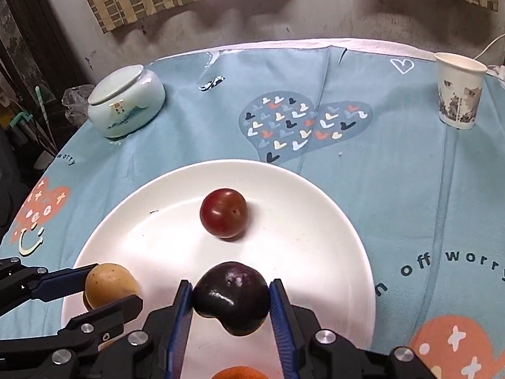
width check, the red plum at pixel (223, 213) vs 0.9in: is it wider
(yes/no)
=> yes
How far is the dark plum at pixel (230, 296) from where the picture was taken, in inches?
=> 4.3
